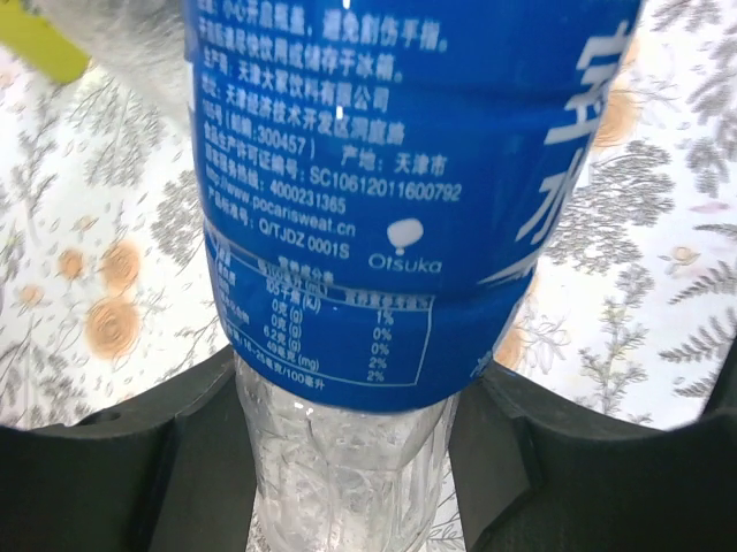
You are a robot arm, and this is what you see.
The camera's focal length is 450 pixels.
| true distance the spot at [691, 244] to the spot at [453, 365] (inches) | 9.5 |
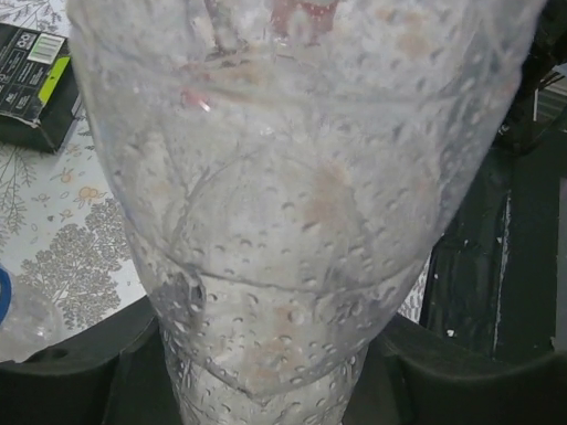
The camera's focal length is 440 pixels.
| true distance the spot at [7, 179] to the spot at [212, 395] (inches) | 15.2 |
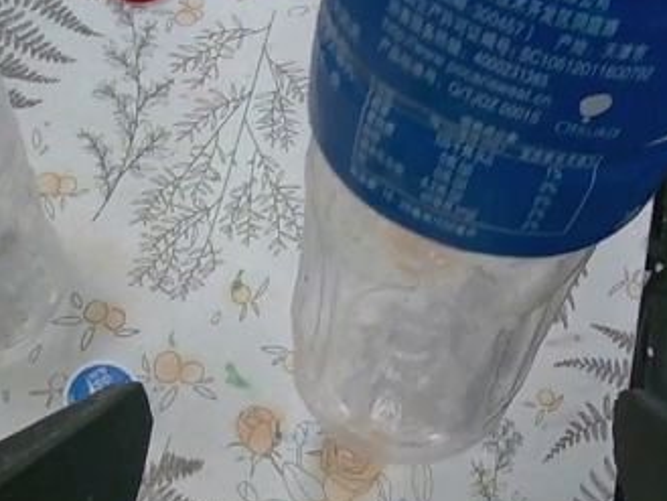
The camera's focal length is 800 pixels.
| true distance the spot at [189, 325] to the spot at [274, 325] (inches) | 1.4 |
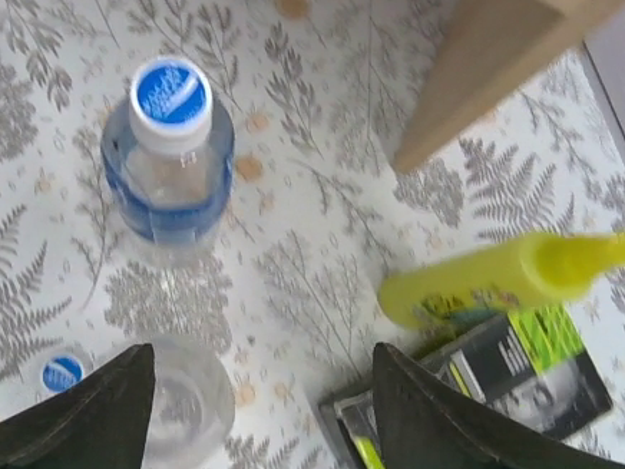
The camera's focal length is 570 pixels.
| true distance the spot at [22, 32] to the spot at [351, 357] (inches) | 13.3 |
